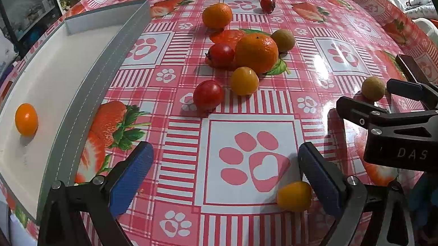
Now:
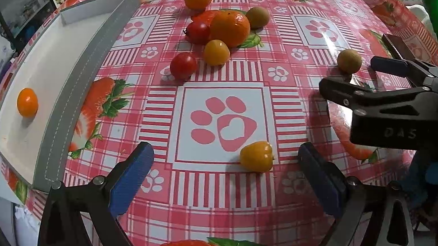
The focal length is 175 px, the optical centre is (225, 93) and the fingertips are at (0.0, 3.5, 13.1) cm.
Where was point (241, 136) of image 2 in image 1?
[275, 175]
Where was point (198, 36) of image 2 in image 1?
[221, 60]
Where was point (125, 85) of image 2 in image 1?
[139, 113]
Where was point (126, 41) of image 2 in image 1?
[138, 60]
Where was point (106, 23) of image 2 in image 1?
[118, 35]
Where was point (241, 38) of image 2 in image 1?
[270, 65]
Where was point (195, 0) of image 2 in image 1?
[216, 18]
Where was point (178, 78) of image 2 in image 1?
[202, 108]
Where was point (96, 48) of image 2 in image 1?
[106, 64]
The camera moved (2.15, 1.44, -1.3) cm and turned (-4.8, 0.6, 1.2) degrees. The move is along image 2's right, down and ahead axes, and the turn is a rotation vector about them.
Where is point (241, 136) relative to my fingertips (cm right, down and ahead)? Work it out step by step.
Match in image 1: (275, 175)
Lens distortion: too large to triangulate
Estimated depth ≈ 12.1 cm
Right of the camera ≈ 1.2 cm
Down from the camera ≈ 3.1 cm
From the fingertips = (right, down, depth) - fingertips = (1.2, 3.1, 12.1) - (0.0, 3.5, 13.1) = (1.2, -0.4, -1.0) cm
Between the fingers? yes
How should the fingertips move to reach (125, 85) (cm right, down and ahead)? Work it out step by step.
Match in image 1: (139, 113)
Lens distortion: too large to triangulate
Estimated depth ≈ 14.7 cm
Right of the camera ≈ -9.5 cm
Down from the camera ≈ -0.8 cm
From the fingertips = (right, down, depth) - fingertips = (-9.5, -0.8, 14.7) - (0.0, 3.5, 13.1) = (-9.5, -4.3, 1.6) cm
Between the fingers? no
